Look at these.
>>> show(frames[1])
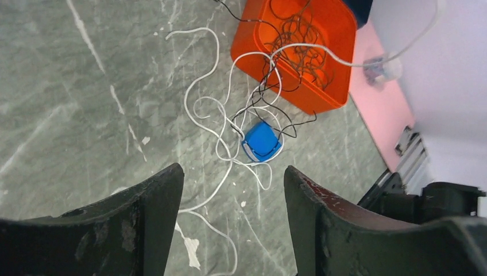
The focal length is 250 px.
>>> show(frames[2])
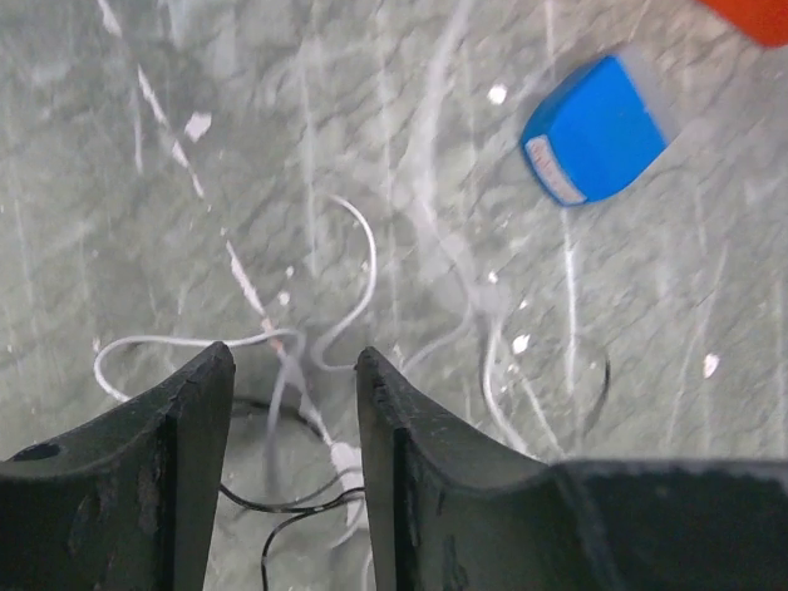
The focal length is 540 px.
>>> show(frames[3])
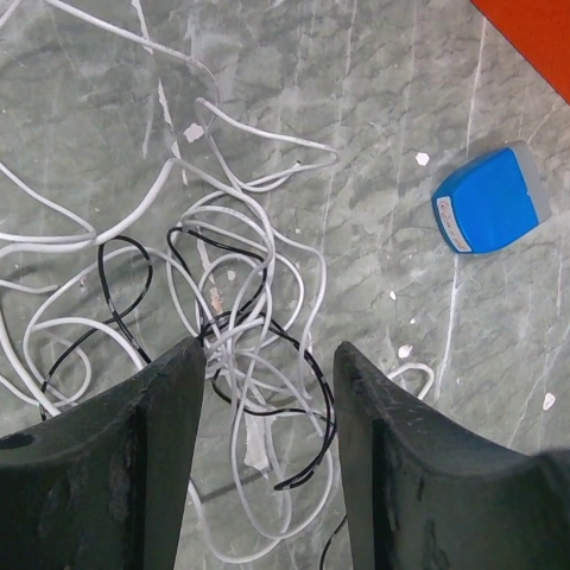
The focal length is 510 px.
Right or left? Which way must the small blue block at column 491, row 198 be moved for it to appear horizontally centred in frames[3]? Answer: left
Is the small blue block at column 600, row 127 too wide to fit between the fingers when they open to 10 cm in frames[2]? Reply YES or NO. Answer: NO
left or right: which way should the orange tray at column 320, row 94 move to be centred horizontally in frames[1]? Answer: left
